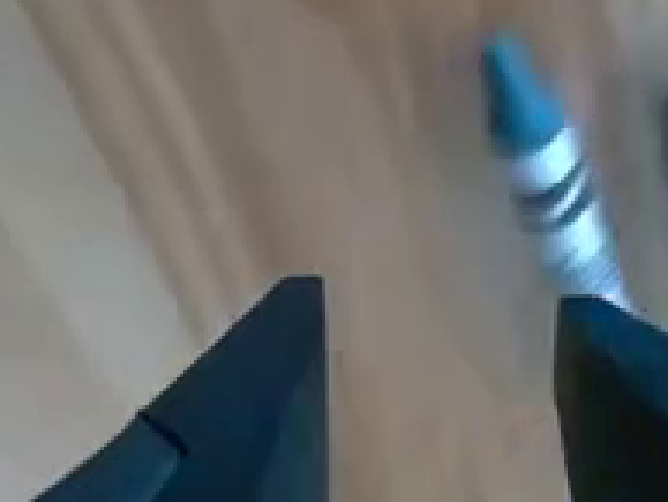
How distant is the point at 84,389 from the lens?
0.538ft

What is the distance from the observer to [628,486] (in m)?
0.087

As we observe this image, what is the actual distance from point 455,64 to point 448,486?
0.081m

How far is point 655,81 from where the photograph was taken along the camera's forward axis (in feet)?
0.400

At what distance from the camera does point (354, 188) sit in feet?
0.441

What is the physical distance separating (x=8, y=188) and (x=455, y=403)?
0.227 ft

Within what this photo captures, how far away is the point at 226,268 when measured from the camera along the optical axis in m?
0.145

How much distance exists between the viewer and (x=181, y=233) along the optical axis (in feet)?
0.462

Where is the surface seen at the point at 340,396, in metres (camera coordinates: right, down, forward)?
(0.001, 0.020, 0.164)

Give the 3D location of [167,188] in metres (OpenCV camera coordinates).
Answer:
(-0.020, -0.008, 0.136)

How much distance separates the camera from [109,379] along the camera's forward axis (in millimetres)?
163

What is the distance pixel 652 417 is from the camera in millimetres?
81

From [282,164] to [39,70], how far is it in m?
0.029

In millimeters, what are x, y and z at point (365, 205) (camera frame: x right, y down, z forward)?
(4, -6, 137)

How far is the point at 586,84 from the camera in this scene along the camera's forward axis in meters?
0.122
